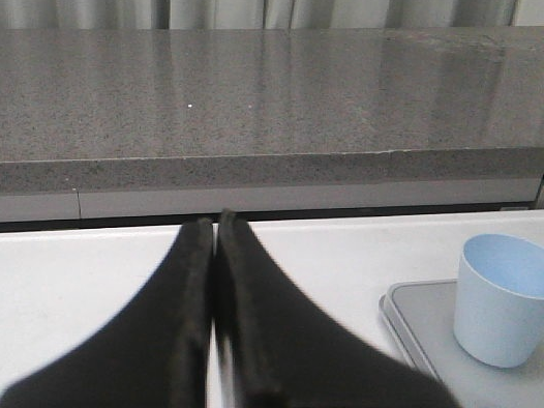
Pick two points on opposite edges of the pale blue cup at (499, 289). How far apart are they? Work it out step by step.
Actual span ≈ 10.0 cm
Endpoints: (499, 234), (499, 366)
Span in pixels = 366 - 234 = 132 px
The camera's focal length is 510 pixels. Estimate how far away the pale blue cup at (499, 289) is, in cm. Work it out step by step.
Depth = focal length · actual span / span in pixels = 510 · 10.0 / 132 = 38.6 cm
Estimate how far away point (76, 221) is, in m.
0.62
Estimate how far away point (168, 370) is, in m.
0.06
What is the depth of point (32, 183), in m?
0.58
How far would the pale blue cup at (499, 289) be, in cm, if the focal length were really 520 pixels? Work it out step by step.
Depth = focal length · actual span / span in pixels = 520 · 10.0 / 132 = 39.4 cm
